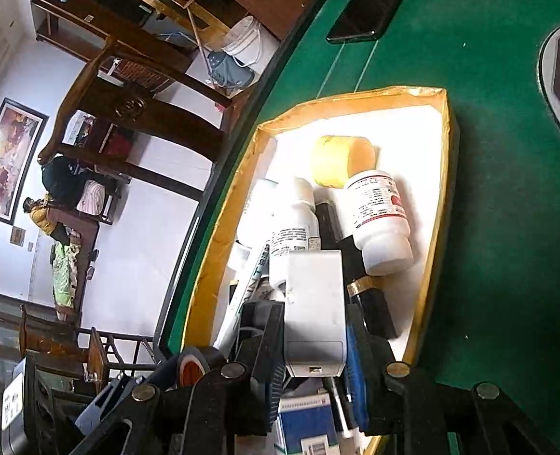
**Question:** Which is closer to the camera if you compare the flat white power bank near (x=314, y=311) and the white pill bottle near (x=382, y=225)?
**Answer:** flat white power bank

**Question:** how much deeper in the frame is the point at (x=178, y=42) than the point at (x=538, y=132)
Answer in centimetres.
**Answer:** 284.4

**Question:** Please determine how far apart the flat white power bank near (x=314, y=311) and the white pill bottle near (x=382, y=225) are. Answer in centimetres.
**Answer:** 7.4

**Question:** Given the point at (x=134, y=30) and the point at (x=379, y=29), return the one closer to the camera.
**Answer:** point at (x=379, y=29)

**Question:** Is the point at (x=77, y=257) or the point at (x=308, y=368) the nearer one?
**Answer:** point at (x=308, y=368)

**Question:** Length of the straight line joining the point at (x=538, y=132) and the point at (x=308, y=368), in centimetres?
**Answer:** 19.8

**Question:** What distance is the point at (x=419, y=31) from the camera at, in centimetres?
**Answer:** 21.8

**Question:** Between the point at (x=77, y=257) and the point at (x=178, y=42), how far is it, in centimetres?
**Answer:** 314.2

